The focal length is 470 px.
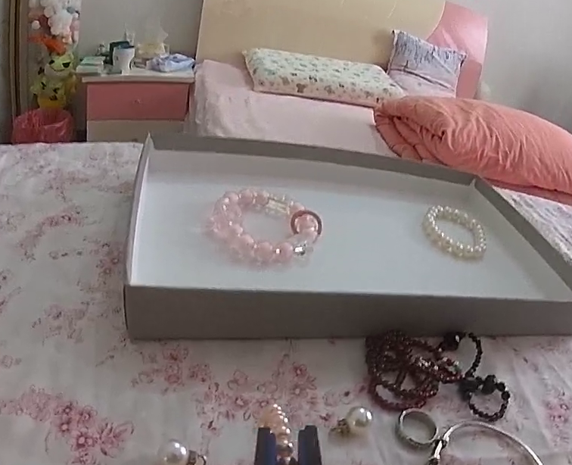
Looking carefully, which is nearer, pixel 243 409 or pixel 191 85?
pixel 243 409

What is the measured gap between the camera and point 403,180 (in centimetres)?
44.0

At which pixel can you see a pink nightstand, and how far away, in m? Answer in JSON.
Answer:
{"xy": [138, 100], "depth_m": 1.832}

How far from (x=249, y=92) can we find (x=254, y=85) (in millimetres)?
69

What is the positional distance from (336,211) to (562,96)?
3.026m

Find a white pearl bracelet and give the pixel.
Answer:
[453, 230]

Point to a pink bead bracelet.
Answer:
(262, 226)

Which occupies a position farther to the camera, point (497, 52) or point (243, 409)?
point (497, 52)

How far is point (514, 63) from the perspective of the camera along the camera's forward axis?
8.038 ft

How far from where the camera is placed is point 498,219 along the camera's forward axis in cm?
41.7

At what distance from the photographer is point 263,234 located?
324 mm

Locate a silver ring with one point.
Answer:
[418, 429]

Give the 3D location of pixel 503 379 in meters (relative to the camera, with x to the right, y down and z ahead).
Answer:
(0.132, 0.083, 0.247)

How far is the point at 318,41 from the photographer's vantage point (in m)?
2.134

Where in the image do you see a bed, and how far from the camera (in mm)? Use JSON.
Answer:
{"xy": [288, 114], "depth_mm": 1600}

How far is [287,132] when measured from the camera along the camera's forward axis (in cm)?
144.9

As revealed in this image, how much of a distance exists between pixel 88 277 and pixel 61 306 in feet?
0.093

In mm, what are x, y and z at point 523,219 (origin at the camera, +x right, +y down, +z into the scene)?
(215, -20, 387)

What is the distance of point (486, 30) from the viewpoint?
88.40 inches

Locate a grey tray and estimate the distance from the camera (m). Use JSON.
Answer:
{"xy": [349, 316], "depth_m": 0.240}

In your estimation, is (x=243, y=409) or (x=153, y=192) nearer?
(x=243, y=409)

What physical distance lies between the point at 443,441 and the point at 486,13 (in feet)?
8.828

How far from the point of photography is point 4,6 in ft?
5.273
